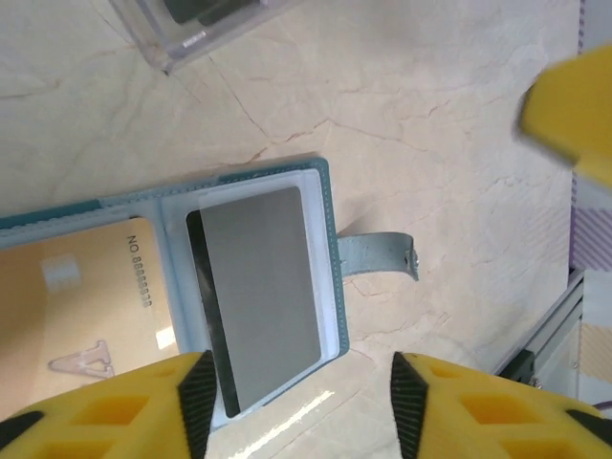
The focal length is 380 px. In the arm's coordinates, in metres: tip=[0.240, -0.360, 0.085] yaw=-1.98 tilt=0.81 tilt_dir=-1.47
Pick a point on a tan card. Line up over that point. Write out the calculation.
Tan card: pixel (76, 295)
Going straight down, the gripper lands at: (191, 315)
Gap right in the picture ≈ -0.037 m
Gap up in the picture ≈ 0.015 m
Picture right, in the arm's axes = (cos(yaw), sin(yaw)) = (cos(-1.98), sin(-1.98)) = (-0.398, -0.917)
Picture up, in the arm's axes = (-sin(yaw), cos(yaw)) = (0.917, -0.398)
Move = gap right × picture right + gap up × picture up = -0.037 × (-0.398, -0.917) + 0.015 × (0.917, -0.398) = (0.028, 0.028) m
New position = tip + move = (0.240, -0.360) + (0.028, 0.028) = (0.268, -0.332) m
Length of the move = √(0.028² + 0.028²) = 0.040 m
Lined up to begin with (within 0.02 m)? 0.040 ≥ 0.02, so no
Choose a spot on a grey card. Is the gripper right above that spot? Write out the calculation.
Grey card: pixel (258, 287)
Going straight down, the gripper lands at: (191, 315)
Gap right in the picture ≈ 0.030 m
Gap up in the picture ≈ 0.006 m
Picture right, in the arm's axes = (cos(yaw), sin(yaw)) = (cos(-1.98), sin(-1.98)) = (-0.398, -0.917)
Picture up, in the arm's axes = (-sin(yaw), cos(yaw)) = (0.917, -0.398)
Move = gap right × picture right + gap up × picture up = 0.030 × (-0.398, -0.917) + 0.006 × (0.917, -0.398) = (-0.006, -0.030) m
New position = tip + move = (0.240, -0.360) + (-0.006, -0.030) = (0.234, -0.390) m
Length of the move = √((-0.006)² + (-0.030)²) = 0.031 m
Lined up (within 0.02 m)? 0.031 ≥ 0.02, so no
